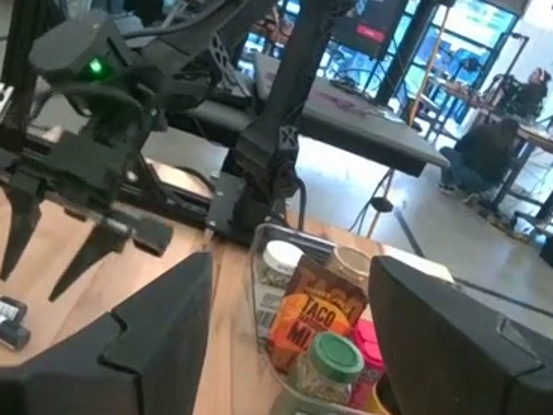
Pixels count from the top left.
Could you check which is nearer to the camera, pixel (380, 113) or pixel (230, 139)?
pixel (230, 139)

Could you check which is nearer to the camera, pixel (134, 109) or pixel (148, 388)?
pixel (148, 388)

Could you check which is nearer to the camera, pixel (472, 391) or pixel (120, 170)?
pixel (472, 391)

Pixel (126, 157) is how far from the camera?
391 millimetres

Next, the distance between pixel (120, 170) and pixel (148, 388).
339 millimetres

